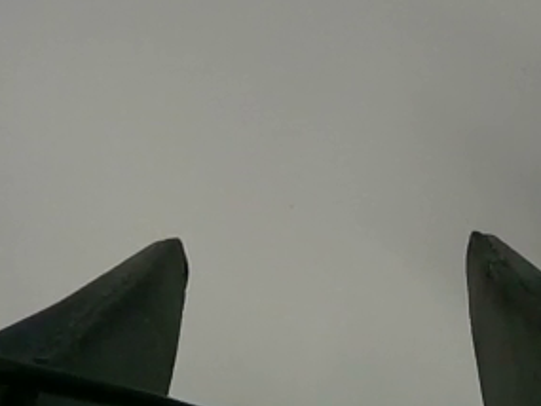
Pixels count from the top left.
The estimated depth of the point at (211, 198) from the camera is 36 cm.
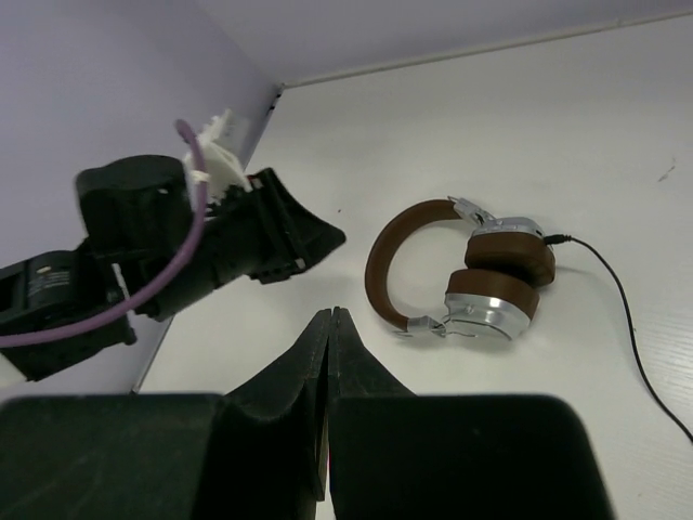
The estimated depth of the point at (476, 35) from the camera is 58 cm.
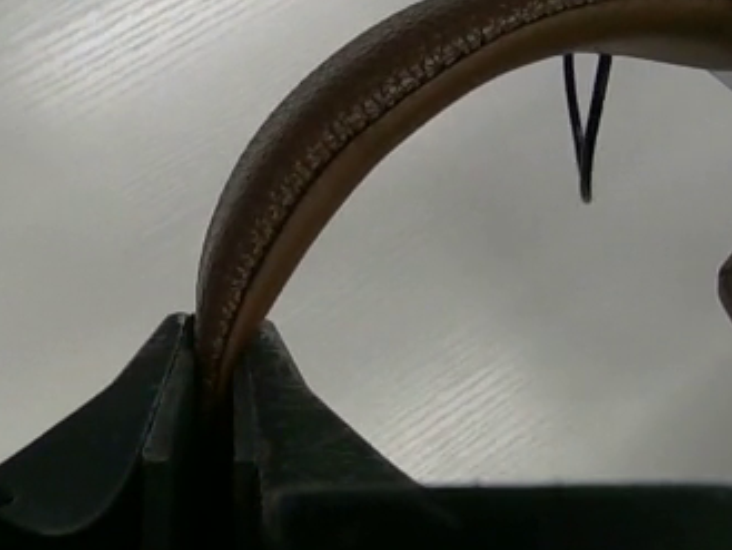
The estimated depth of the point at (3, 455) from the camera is 36 cm.
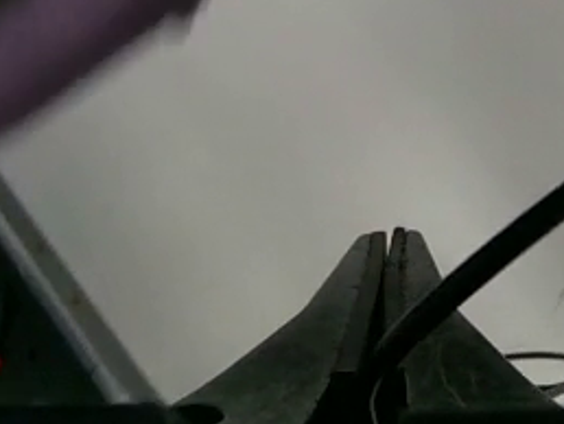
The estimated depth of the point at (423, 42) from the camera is 40 cm.
